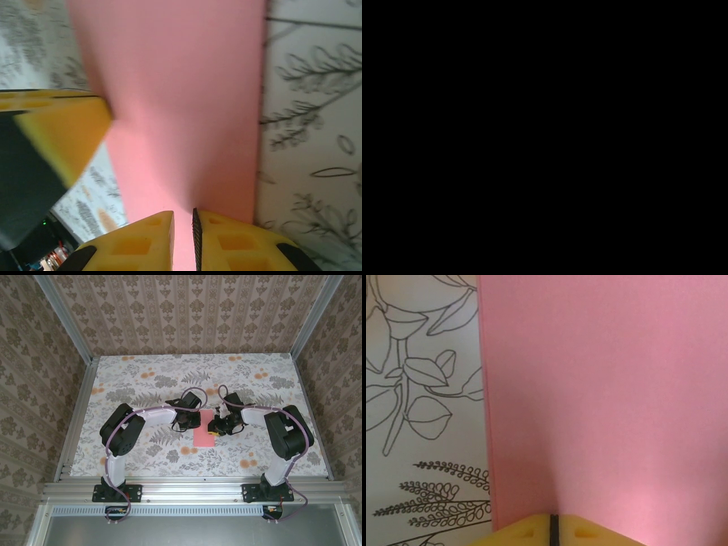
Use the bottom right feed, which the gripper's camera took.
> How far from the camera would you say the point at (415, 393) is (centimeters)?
7.4 centimeters.
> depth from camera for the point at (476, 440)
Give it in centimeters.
8.2 centimeters.
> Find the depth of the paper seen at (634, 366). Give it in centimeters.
9.3 centimeters.
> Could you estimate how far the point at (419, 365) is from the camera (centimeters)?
7.3 centimeters.
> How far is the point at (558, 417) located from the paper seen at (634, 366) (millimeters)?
25 millimeters.
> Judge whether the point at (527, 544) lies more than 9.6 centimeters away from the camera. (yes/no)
No.
